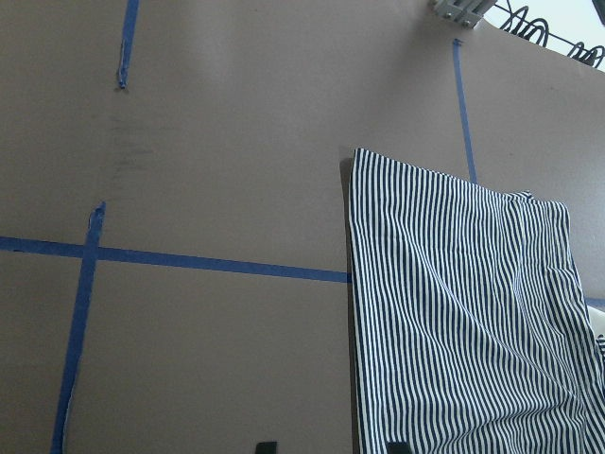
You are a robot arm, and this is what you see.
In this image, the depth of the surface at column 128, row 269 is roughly 340 millimetres.
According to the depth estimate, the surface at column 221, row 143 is 407 millimetres from the camera.
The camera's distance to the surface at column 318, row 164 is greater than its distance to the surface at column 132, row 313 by 111 millimetres.
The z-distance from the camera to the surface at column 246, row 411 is 342 millimetres.
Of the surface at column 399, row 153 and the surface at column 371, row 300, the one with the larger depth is the surface at column 399, row 153.
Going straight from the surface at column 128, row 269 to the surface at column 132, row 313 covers 34 millimetres.
